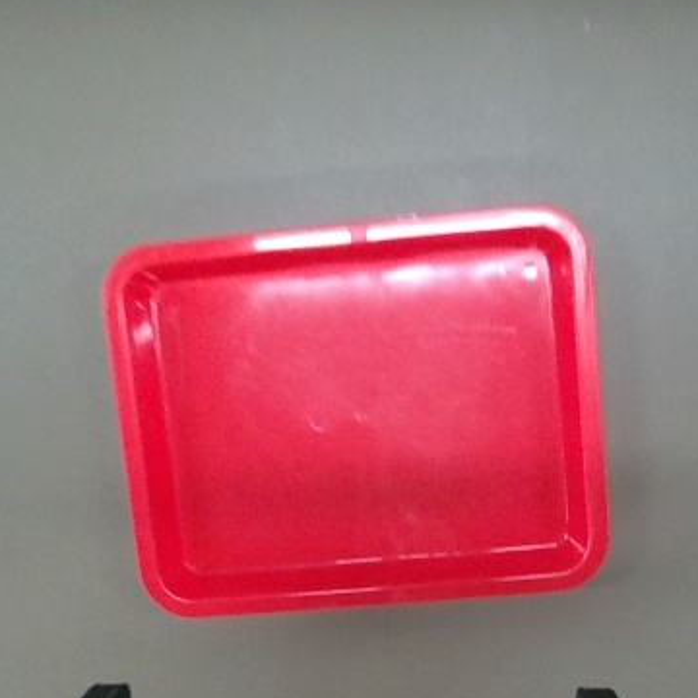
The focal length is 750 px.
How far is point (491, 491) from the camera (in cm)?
54.2
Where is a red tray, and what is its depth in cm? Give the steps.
Pixel: (361, 406)
Opposite edges: (122, 435), (599, 393)
Size in the image = √((599 - 122)² + (435 - 393)²) = 479 px
Actual size ≈ 32.9 cm
Depth = focal length · actual size / size in the image = 750 · 32.9 / 479 = 51.5 cm
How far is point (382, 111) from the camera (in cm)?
51.8
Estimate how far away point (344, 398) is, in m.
0.539
